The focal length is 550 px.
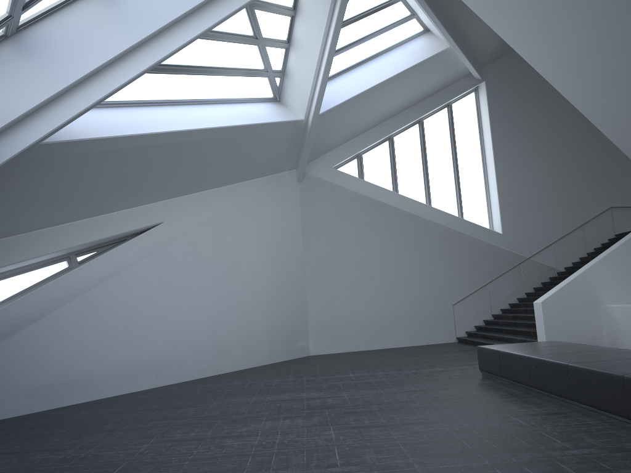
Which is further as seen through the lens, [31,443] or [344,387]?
[344,387]

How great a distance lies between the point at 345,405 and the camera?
8019 mm

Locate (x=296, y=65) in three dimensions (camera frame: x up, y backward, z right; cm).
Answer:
(473, -1513, -54)

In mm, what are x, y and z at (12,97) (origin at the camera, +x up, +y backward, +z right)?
(2053, -8074, -4484)

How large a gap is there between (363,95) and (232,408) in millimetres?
11606

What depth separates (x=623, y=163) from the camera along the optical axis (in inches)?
872

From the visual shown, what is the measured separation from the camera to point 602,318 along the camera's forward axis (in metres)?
12.8

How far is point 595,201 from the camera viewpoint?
21.4 m

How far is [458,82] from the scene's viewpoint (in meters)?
20.3

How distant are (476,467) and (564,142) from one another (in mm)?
19549

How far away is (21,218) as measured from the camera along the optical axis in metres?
9.64

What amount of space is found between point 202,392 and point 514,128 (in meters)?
15.9

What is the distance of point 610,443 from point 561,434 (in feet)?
1.70

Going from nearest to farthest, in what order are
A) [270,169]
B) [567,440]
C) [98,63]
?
[567,440] < [98,63] < [270,169]

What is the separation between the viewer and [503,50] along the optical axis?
2074cm

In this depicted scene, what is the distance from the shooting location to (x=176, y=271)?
12.6m

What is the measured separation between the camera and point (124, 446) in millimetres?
6343

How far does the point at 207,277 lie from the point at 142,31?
6247mm

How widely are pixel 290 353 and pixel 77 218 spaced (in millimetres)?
7733

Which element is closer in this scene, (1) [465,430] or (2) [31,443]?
(1) [465,430]

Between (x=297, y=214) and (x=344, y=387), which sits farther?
(x=297, y=214)

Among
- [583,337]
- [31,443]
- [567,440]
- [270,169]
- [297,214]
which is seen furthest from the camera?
[297,214]

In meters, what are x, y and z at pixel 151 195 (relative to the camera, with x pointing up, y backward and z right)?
(0.92, -12.32, -3.69)
